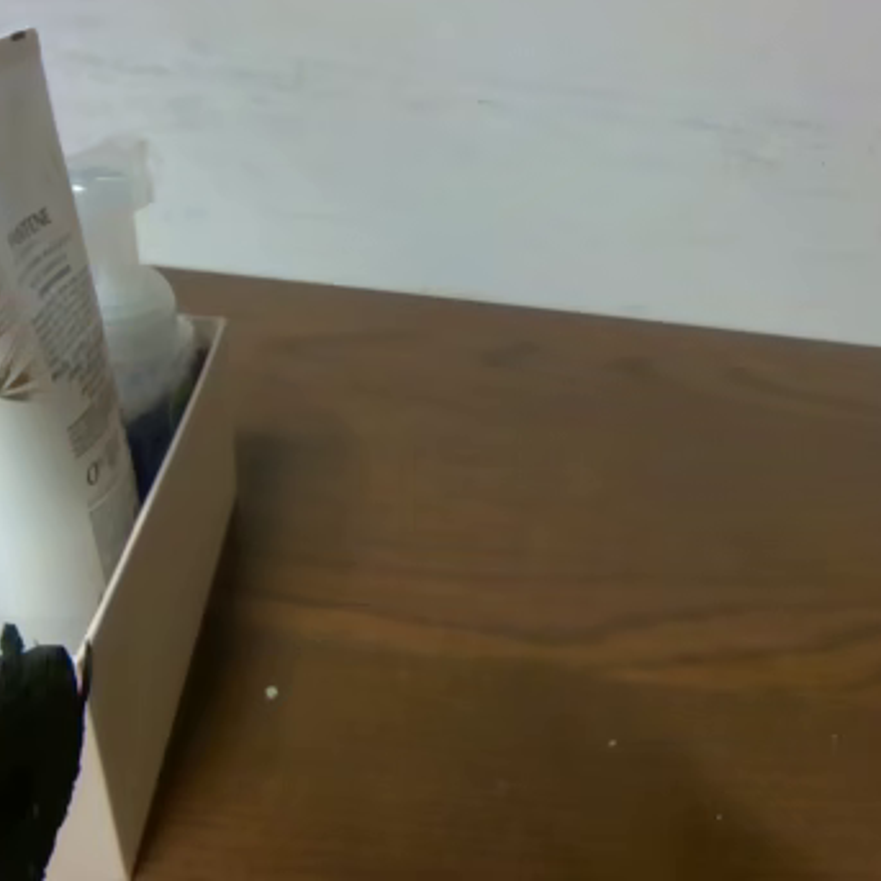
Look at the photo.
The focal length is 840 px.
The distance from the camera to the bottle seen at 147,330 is 28 cm.
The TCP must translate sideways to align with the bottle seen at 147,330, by 12 cm left.
